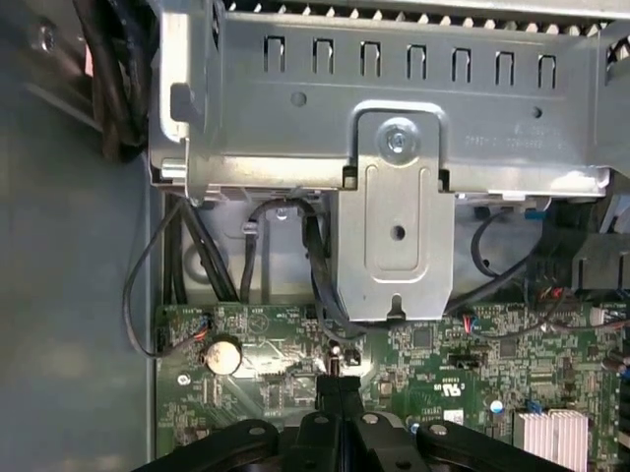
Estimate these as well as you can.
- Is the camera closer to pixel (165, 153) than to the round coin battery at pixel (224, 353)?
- yes
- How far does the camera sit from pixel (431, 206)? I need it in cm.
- 15.8 cm
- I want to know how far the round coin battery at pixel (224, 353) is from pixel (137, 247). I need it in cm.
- 7.8 cm
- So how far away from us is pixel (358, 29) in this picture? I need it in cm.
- 15.2 cm
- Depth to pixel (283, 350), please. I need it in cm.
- 23.7 cm
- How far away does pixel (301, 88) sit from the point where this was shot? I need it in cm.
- 15.1 cm
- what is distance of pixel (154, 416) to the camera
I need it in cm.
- 23.0 cm
